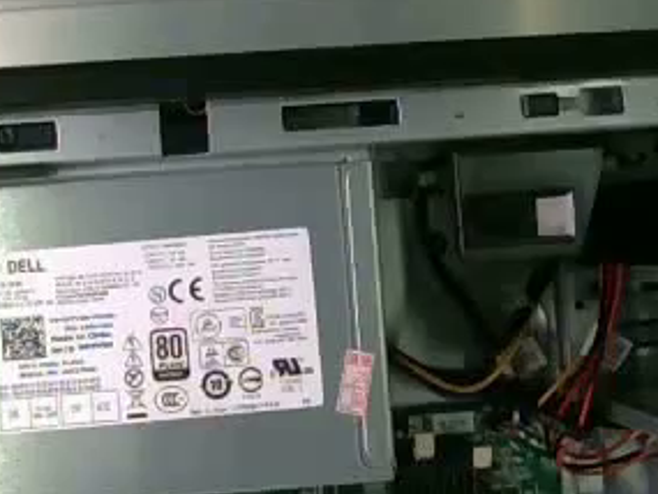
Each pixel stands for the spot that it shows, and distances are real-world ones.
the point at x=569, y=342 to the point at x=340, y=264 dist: 6.9 inches
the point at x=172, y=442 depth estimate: 8.4 inches
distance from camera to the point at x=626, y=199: 13.1 inches
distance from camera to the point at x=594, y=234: 14.0 inches
